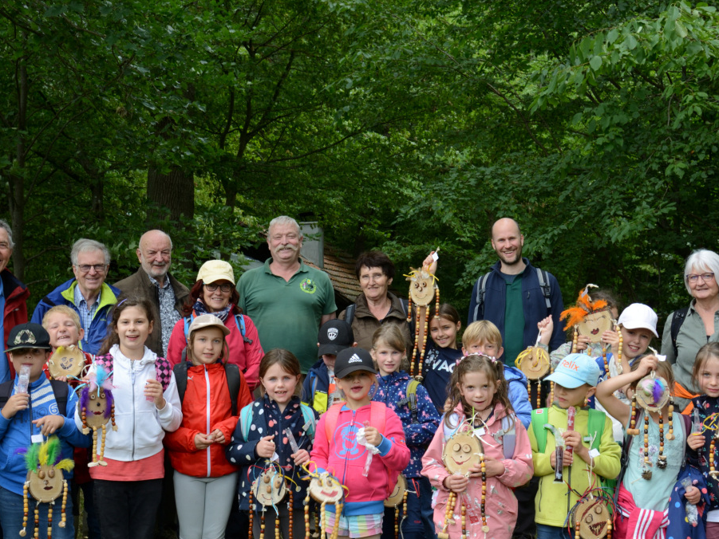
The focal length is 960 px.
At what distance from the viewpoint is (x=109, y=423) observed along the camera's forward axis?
4.88 meters

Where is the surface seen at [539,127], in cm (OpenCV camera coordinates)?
(211, -166, 1131)

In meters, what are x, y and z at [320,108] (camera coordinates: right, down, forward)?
(-0.53, -2.15, 12.85)

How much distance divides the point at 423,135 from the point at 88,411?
875cm

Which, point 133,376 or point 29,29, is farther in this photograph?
point 29,29

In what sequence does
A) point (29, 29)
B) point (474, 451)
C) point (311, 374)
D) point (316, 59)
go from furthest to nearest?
point (316, 59)
point (29, 29)
point (311, 374)
point (474, 451)

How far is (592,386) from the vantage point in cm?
470

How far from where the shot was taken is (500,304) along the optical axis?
606 cm

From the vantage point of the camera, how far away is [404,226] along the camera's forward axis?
15.3 metres

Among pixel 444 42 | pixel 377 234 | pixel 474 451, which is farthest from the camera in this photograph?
pixel 377 234

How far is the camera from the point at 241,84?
1005cm

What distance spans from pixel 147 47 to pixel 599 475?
4881 millimetres

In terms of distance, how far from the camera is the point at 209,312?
5.47 meters

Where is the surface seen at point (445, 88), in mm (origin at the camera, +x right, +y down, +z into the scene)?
(926, -1955, 10398)

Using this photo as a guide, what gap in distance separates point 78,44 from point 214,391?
379 cm

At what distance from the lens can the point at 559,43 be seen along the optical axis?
885cm

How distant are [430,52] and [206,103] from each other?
11.8 ft

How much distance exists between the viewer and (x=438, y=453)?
188 inches

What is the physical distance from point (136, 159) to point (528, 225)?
142 inches

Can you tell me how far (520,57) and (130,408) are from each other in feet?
21.0

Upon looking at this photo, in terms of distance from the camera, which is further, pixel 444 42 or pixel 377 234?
pixel 377 234

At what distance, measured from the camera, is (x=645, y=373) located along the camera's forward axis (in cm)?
456

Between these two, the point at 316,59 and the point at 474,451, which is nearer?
the point at 474,451
